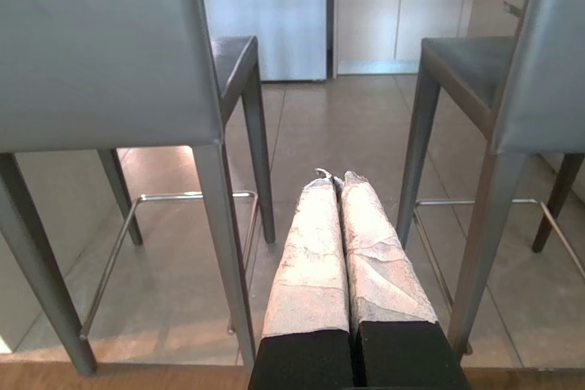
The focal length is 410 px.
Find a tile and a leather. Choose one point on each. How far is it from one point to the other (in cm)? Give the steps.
Tile: at (353, 100), depth ≈ 210.7 cm
Leather: at (466, 61), depth ≈ 70.5 cm
Gap across the image ≈ 31.8 cm
Depth gap = 210.7 − 70.5 = 140.2 cm
Distance = √(gap across the image² + depth gap²) = √(31.8² + 140.2²) = 143.8 cm
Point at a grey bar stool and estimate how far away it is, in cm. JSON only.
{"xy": [62, 65], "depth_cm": 48.2}
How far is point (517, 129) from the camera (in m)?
0.51
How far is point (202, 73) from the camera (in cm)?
49.7
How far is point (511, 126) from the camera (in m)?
0.51
